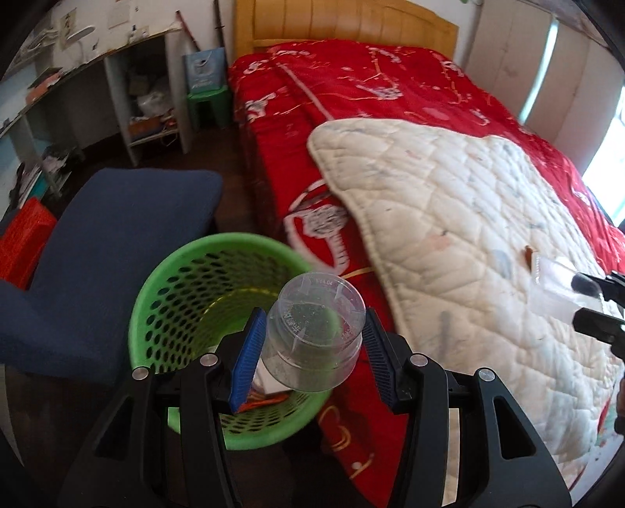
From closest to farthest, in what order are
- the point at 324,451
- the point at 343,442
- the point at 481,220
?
the point at 343,442 → the point at 481,220 → the point at 324,451

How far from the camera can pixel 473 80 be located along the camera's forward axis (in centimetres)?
143.7

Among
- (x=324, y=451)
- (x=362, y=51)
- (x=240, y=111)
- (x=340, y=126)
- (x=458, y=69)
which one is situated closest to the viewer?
(x=324, y=451)

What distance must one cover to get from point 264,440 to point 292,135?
1.762 feet

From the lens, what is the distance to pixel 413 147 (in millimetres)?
363

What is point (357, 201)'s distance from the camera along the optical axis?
11.53 inches

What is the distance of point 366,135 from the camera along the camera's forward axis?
0.380 m

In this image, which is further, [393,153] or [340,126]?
[340,126]

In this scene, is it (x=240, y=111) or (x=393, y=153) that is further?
(x=240, y=111)

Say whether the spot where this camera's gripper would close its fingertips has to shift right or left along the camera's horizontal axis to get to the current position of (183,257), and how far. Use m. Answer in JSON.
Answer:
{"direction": "left", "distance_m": 0.178}

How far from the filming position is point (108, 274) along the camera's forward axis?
0.273 metres

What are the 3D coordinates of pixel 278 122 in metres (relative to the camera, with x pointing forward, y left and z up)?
(0.536, 0.090, 0.324)

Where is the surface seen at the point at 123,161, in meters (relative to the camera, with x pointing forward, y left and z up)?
(1.114, 1.242, 0.591)

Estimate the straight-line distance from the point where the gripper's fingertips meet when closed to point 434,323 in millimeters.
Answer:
131

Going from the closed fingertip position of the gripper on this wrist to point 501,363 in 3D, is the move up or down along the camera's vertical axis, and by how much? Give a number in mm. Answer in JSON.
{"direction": "down", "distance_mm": 69}

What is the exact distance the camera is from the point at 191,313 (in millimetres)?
360

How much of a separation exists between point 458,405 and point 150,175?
22.49 inches

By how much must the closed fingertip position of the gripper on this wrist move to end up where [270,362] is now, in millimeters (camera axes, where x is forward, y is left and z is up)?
(1, 26, -30)

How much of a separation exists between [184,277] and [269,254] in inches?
5.28

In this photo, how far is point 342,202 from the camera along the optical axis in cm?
32.0

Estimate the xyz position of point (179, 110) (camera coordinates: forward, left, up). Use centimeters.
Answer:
(101.0, 74.7, 78.4)

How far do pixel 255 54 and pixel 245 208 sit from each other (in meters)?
0.994

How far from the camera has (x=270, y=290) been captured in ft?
1.373

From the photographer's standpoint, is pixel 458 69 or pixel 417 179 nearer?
pixel 417 179

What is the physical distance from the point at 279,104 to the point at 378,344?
27.69 inches

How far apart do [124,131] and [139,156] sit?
212 mm

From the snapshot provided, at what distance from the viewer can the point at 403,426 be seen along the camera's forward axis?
0.602 ft
